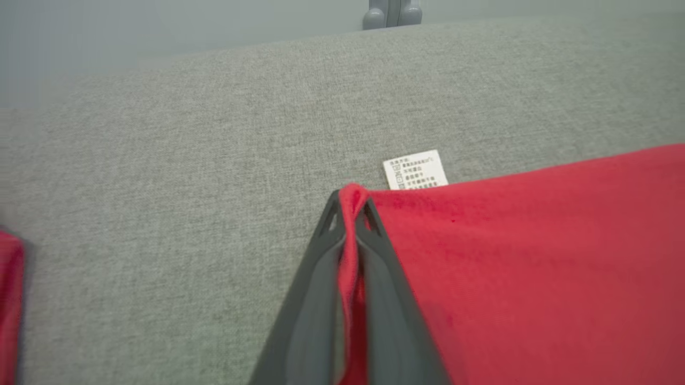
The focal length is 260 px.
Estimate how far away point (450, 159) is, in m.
0.122
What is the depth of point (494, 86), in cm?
14.9
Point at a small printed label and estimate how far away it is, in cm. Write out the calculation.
Pixel: (415, 169)
Edges: (386, 178), (442, 166)
Apparent size = √((442 - 386)² + (178 - 166)²) = 57 px
Real size ≈ 2.6 cm
Distance = focal length × real size / apparent size = 260 × 2.6 / 57 = 11.9 cm
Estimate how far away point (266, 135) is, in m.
0.136
